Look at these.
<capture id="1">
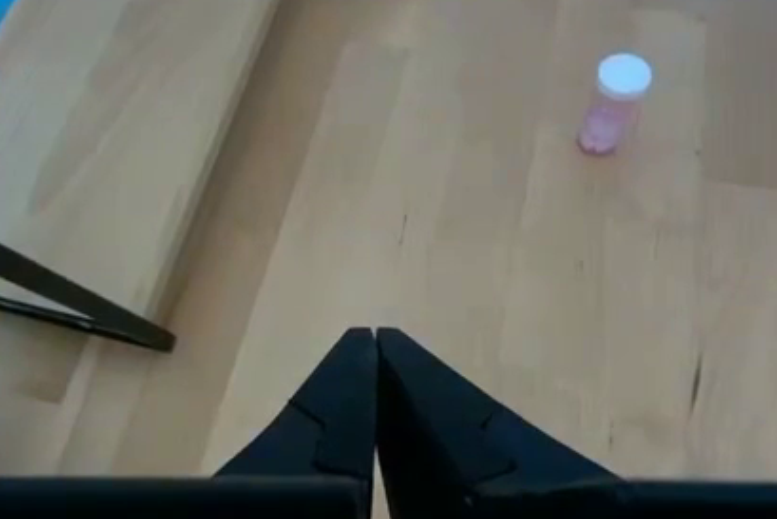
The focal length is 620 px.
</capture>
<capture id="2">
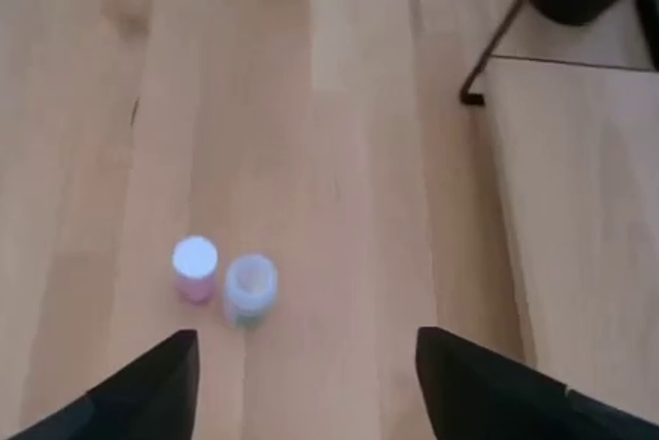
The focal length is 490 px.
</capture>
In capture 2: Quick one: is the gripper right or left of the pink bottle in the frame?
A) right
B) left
A)
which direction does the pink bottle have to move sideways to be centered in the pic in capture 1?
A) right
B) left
B)
